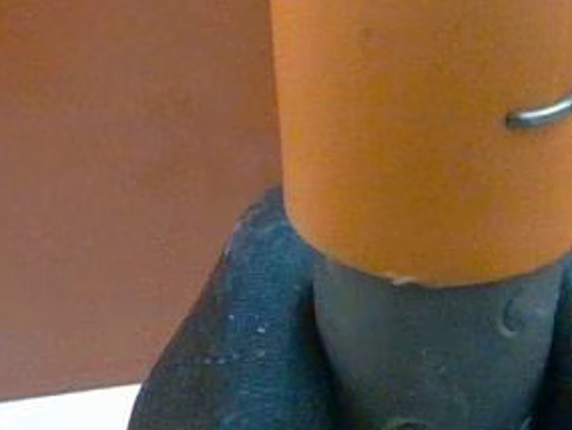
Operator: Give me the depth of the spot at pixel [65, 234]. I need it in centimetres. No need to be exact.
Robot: Roughly 89 cm.
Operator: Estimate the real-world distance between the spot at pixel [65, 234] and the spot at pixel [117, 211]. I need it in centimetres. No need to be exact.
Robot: They're about 7 cm apart.
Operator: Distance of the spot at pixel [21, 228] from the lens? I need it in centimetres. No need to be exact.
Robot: The camera is 89 cm from the spot at pixel [21, 228].
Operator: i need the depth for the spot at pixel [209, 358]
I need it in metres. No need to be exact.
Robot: Looks like 0.06 m.
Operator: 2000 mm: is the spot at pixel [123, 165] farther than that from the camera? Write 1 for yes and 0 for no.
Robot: 0
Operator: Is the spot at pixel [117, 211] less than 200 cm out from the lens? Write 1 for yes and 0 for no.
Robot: 1
